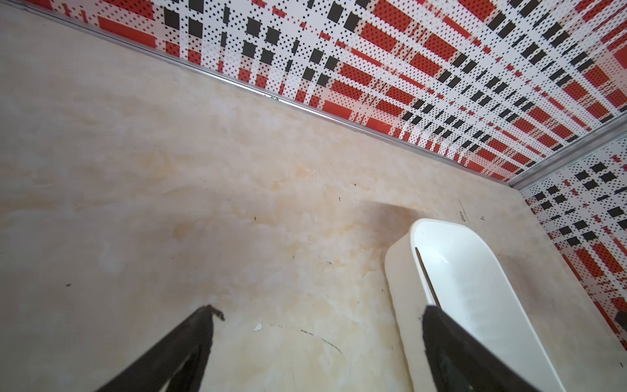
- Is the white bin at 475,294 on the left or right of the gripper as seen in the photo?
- Right
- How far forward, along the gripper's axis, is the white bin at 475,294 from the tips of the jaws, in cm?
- About 15.1 cm
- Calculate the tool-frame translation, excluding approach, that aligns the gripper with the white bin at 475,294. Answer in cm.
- Right: 22.6 cm, down: 16.8 cm
